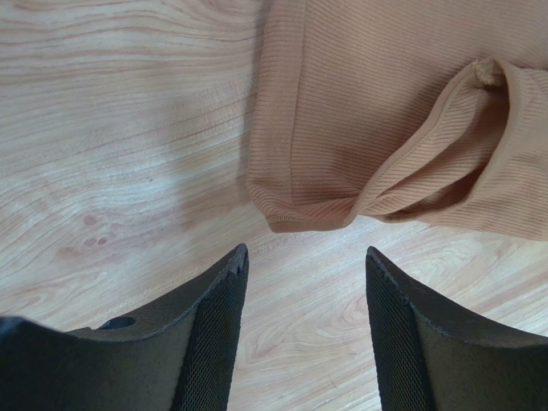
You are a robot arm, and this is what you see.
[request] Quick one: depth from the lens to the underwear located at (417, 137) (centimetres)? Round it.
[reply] The camera is 18 cm from the underwear located at (417, 137).
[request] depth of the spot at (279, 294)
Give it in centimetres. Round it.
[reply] Roughly 21 cm from the viewpoint.
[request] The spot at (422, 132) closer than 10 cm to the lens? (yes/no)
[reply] no
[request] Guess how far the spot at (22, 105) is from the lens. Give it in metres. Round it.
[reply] Somewhere near 0.17 m.
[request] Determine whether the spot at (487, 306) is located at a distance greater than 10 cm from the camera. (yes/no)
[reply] yes
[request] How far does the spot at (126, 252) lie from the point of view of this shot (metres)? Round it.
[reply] Its depth is about 0.19 m.
